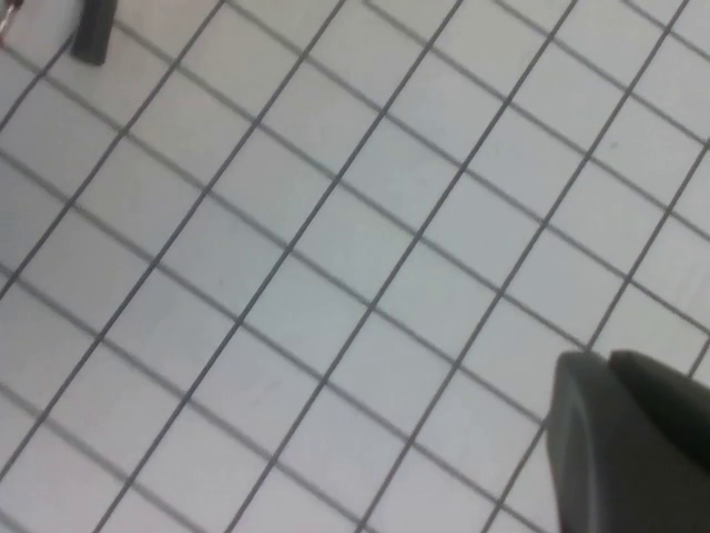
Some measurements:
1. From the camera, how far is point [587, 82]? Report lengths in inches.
The distance between the lens and point [587, 82] is 13.6in.
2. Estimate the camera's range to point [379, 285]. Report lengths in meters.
Point [379, 285] sits 0.321m from the camera.
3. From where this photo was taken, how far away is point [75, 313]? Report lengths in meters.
Along the camera's viewing axis, point [75, 313] is 0.309m out.
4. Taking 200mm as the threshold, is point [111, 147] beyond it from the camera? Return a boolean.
true
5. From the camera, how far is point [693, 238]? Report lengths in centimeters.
Point [693, 238] sits 33.6cm from the camera.
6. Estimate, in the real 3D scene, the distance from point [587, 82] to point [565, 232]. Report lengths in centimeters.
The estimated distance from point [565, 232] to point [587, 82] is 8.1cm.
